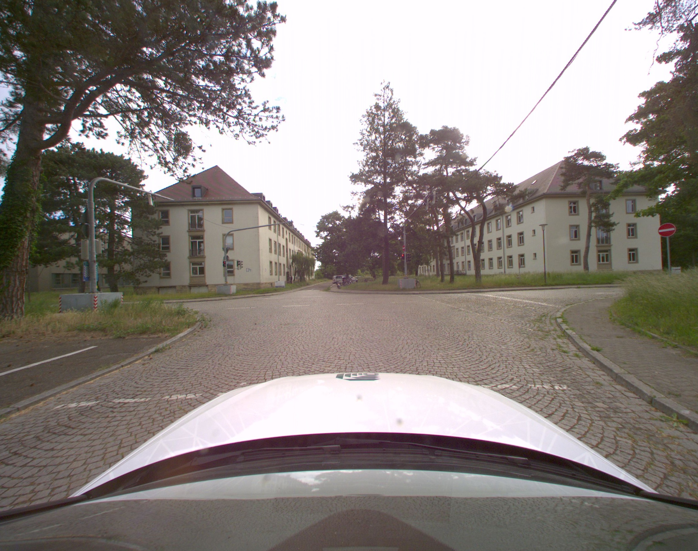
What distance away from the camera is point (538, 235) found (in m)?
38.4

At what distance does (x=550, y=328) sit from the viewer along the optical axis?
7252 millimetres

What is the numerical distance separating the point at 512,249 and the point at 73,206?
57596 mm

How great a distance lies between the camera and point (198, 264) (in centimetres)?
3750

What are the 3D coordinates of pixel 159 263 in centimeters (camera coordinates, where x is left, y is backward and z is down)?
(2268, -3051, -121)

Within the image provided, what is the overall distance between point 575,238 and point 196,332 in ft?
153

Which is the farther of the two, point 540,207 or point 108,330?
point 540,207

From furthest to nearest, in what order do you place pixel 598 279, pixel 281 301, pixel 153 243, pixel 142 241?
pixel 142 241, pixel 153 243, pixel 598 279, pixel 281 301

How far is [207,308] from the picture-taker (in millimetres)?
14674

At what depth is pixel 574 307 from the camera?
1022cm

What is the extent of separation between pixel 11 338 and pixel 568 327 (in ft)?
47.7

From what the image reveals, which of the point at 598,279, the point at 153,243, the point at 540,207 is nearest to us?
the point at 598,279

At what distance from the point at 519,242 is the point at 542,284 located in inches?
905

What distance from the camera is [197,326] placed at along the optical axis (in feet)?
27.9

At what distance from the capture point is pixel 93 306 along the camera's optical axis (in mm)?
11059

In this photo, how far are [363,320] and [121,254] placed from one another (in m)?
31.8

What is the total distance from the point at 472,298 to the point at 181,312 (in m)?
14.5

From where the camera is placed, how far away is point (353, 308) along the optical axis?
1243cm

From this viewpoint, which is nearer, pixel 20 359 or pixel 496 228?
pixel 20 359

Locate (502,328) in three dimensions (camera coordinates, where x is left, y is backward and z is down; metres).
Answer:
(-4.00, -7.04, 1.46)

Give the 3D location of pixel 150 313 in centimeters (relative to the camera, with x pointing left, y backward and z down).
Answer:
(737, -947, 141)

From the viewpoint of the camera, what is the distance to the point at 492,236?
5018 cm

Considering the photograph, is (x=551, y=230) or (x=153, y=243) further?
(x=551, y=230)
